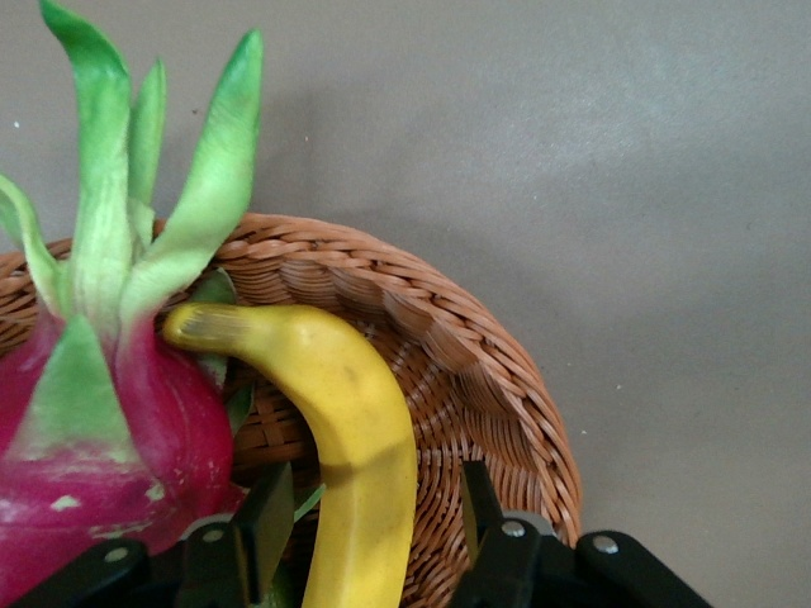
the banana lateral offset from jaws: left by 0.026 m
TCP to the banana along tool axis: 0.018 m
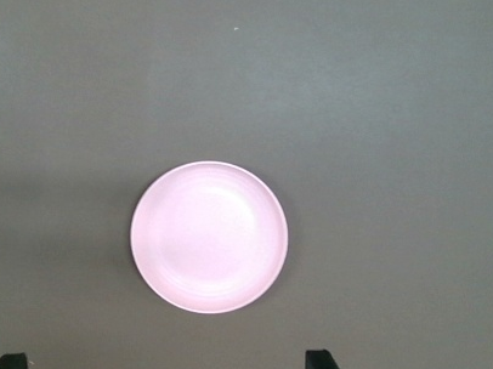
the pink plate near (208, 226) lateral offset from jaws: right by 0.027 m
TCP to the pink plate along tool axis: 0.439 m
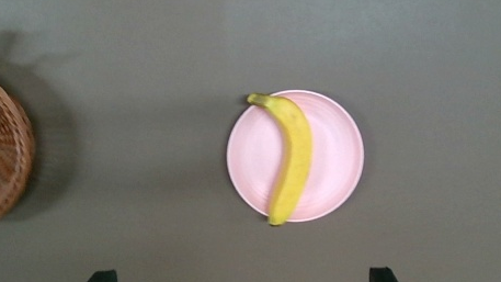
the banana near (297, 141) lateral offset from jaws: right by 0.051 m
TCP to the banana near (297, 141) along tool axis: 0.438 m
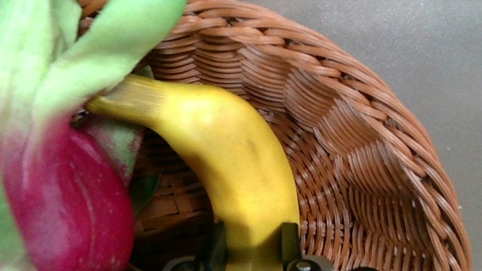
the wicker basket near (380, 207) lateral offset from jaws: right by 0.062 m
